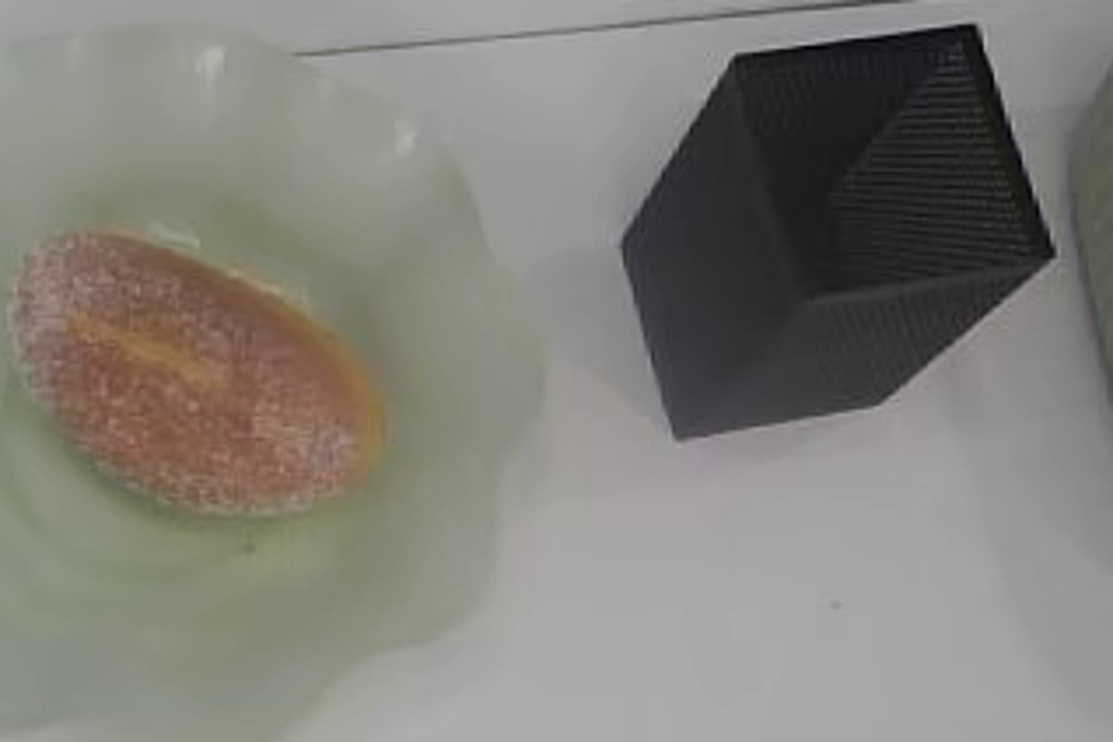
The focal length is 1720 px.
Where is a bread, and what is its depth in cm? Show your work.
Location: (197, 390)
Edge pixels: (7, 309), (376, 460)
Apparent span = sqrt((376 - 7)**2 + (460 - 309)**2) = 399 px
True span ~ 11.4 cm
Depth = focal length * true span / apparent span = 1720 * 11.4 / 399 = 49.1 cm
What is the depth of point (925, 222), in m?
0.503
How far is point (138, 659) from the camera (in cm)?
48.8
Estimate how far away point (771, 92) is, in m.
0.472
